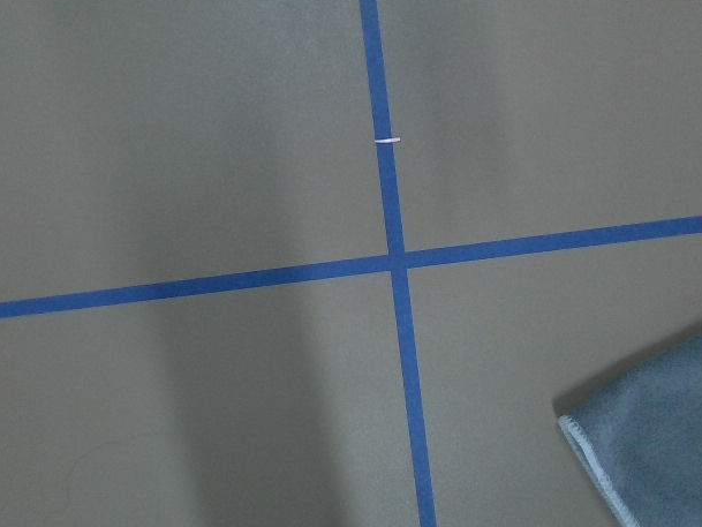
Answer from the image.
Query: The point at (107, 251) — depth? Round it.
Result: 0.33m
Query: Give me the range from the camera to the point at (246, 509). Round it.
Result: 0.34m
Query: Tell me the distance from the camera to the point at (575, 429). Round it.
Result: 0.31m
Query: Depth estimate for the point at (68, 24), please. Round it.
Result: 0.32m
